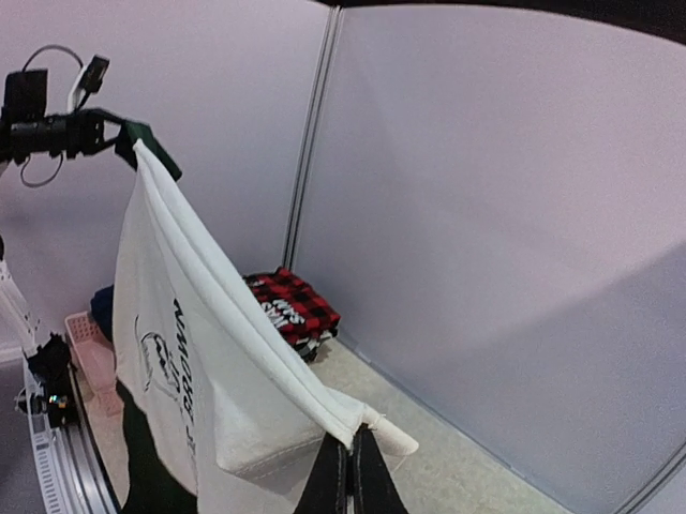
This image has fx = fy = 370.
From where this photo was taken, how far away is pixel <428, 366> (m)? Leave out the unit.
0.86

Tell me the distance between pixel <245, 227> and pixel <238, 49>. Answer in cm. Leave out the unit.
51

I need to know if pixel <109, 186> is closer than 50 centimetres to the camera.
Nope

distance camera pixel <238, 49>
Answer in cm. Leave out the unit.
79

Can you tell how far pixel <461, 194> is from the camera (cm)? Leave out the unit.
74

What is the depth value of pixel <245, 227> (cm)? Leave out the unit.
105

